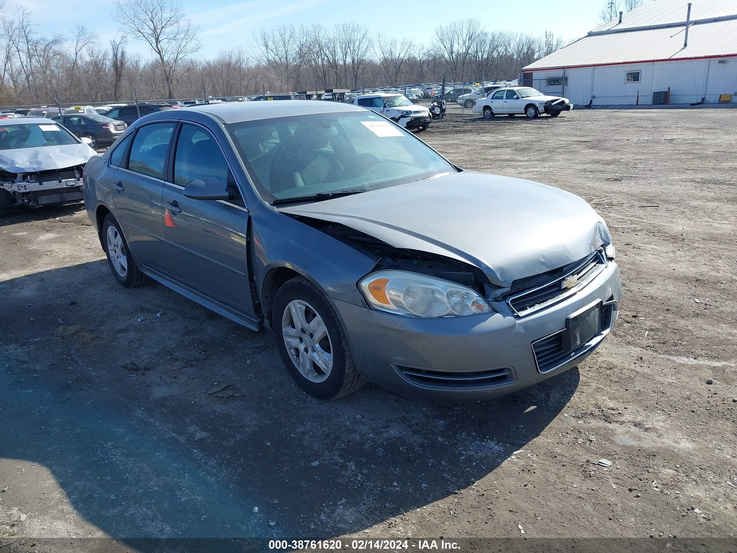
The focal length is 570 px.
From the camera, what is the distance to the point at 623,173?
37.0 ft

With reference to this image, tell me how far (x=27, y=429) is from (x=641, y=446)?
3.52 metres

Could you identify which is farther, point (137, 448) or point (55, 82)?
point (55, 82)

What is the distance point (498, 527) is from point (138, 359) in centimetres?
298

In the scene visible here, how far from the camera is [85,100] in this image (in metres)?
50.3

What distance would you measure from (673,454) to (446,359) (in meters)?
1.25

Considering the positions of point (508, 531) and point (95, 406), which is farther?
point (95, 406)

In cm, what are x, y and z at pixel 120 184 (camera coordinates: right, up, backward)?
(-229, 85, -523)

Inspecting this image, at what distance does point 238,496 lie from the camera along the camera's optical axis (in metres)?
2.76

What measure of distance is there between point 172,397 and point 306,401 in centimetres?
91

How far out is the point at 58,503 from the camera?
9.18ft

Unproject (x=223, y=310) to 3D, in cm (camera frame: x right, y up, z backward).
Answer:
(-108, -26, -421)

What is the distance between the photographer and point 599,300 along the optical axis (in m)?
3.20

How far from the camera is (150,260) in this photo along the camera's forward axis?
512cm

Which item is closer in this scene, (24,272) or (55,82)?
(24,272)

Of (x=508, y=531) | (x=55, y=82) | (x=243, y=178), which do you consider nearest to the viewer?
(x=508, y=531)

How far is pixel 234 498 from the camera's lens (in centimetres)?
275

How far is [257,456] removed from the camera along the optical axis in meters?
3.07

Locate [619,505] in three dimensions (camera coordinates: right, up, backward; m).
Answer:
(1.13, -1.03, -2.56)

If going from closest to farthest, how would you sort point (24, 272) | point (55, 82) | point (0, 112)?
point (24, 272) → point (0, 112) → point (55, 82)

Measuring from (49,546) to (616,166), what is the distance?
12.4 metres

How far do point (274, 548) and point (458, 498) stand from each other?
2.85 ft

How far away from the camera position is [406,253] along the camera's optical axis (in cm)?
302
